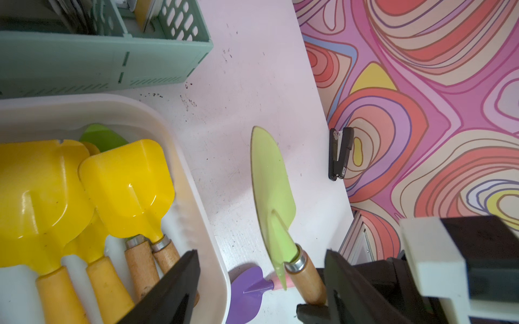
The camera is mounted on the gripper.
From the camera's view, relative to the purple shovel near (249,286), the yellow shovel near (46,206) is on the left.
With the purple shovel near (249,286) as reference, camera depth of the yellow shovel near (46,206): closer.
In image terms, the vertical direction the yellow shovel near (46,206) must move to reach the purple shovel near (249,286) is down.
